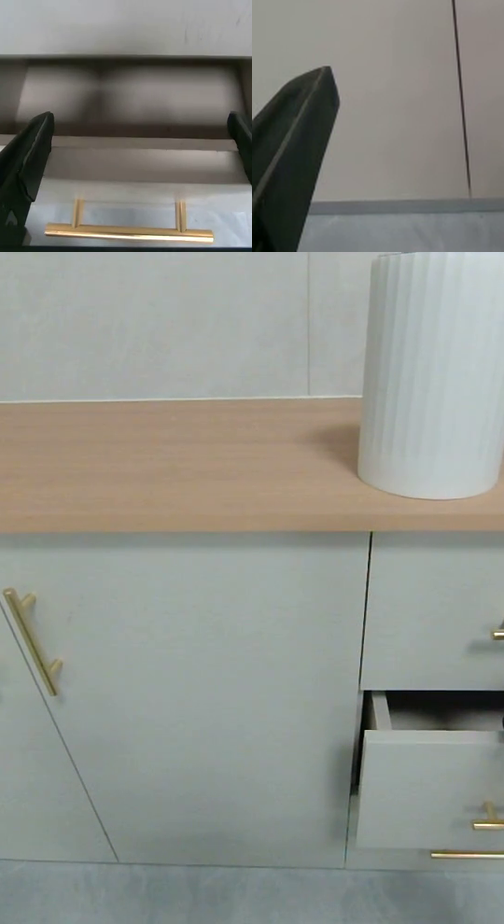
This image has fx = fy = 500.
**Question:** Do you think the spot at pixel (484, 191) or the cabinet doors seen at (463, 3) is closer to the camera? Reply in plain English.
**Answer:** The cabinet doors seen at (463, 3), I think.

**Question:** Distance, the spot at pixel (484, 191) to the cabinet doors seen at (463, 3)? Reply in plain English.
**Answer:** My estimate is 28.4 cm.

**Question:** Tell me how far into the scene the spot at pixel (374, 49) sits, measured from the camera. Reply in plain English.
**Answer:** It's roughly 50.1 cm from the lens.

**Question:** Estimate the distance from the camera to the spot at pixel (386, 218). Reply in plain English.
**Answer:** Estimated at 77.3 cm.

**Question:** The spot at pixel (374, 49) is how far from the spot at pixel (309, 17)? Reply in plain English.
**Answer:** They're about 6.7 cm apart.

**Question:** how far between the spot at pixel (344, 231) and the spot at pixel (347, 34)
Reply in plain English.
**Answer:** Approximately 37.0 cm.

